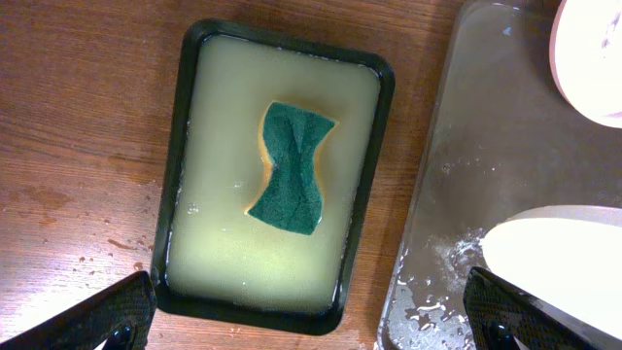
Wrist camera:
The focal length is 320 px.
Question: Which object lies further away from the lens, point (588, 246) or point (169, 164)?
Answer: Point (588, 246)

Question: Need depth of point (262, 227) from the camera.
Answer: 33.0 cm

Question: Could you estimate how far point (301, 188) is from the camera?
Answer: 31.4 cm

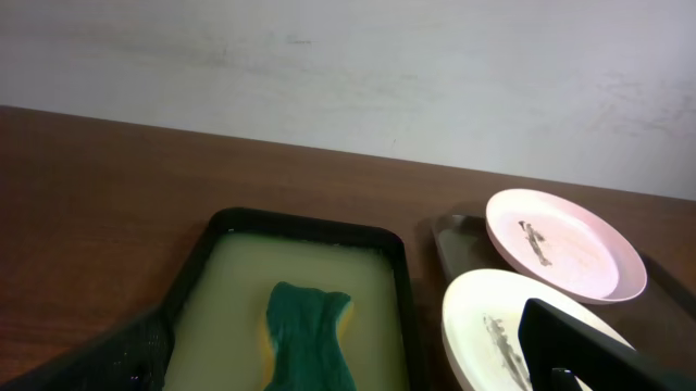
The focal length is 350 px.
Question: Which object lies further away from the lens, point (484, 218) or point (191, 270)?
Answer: Point (484, 218)

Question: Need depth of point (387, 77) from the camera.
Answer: 56.8 cm

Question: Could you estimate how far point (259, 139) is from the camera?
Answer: 61.3 cm

